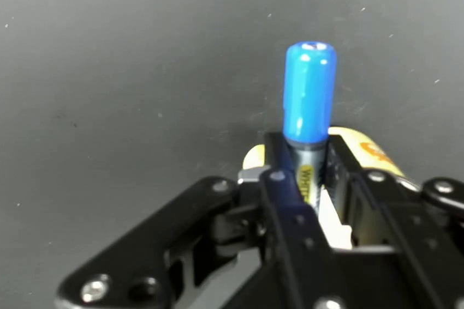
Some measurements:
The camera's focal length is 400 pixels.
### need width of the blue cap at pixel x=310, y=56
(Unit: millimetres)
Close to 19 mm.

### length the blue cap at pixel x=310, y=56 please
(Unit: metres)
It's 0.040 m long.

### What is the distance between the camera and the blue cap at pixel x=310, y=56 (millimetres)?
Looks like 148 mm.

